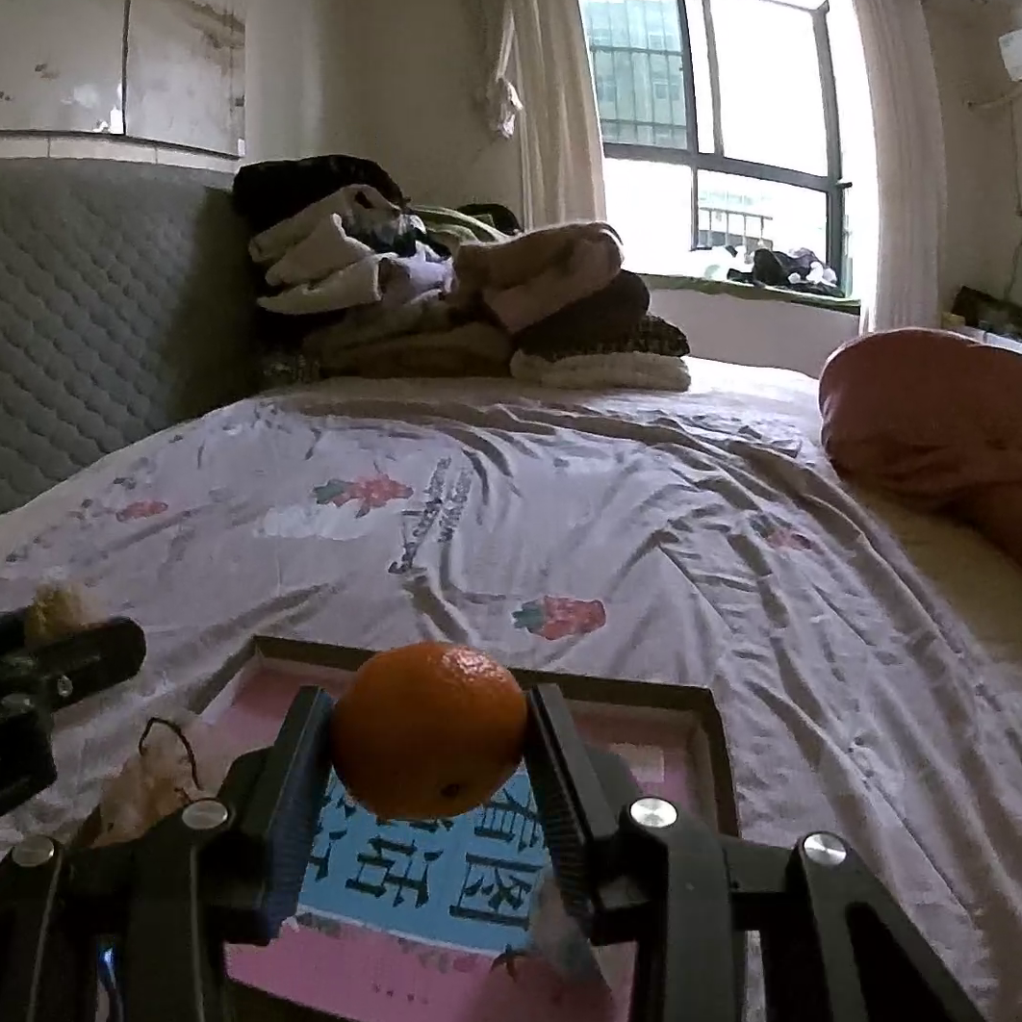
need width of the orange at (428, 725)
Approx. 3.6 centimetres
